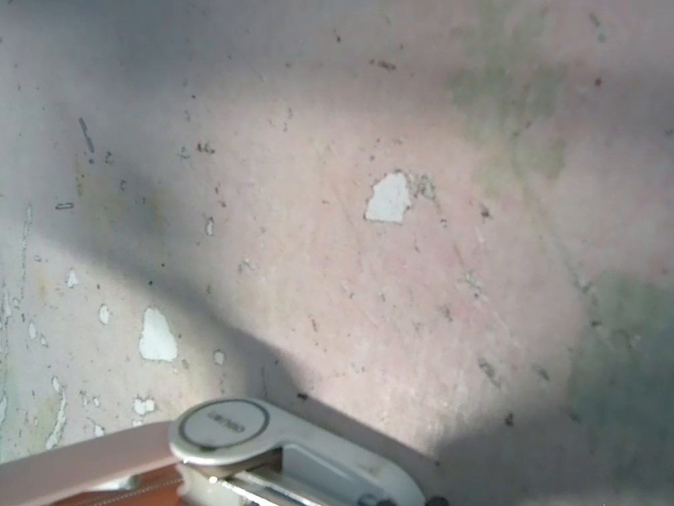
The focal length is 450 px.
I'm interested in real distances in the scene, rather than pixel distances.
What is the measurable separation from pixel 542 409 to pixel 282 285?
0.07 metres

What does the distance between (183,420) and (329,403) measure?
37 millimetres

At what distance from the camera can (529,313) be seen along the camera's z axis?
80 mm

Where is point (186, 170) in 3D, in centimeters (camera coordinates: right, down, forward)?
(-4.1, -2.2, 13.9)

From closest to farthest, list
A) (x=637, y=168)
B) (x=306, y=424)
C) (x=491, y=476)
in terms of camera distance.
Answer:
(x=637, y=168) < (x=491, y=476) < (x=306, y=424)

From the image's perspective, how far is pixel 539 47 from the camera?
7.4cm

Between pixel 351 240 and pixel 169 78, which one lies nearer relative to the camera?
pixel 351 240

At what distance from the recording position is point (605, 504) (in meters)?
0.07

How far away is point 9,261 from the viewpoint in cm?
22.5

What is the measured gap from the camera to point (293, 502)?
10.1 centimetres

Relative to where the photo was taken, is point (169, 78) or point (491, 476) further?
point (169, 78)

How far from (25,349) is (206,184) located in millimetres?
150

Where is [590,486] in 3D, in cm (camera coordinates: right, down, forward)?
(4.7, 4.0, 7.6)

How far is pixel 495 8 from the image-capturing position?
7.8cm

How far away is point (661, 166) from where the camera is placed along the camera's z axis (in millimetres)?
64

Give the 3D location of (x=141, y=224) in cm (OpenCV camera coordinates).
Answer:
(-6.0, -0.8, 15.7)

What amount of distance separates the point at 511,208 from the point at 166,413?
133mm

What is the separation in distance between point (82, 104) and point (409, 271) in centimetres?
13.4

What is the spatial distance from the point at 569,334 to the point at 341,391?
0.185 feet

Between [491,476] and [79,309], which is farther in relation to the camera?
[79,309]

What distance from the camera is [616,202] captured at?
0.07 meters

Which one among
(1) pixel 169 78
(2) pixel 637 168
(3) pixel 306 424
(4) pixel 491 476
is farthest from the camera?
(1) pixel 169 78

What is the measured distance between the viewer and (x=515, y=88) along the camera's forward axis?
0.08 meters
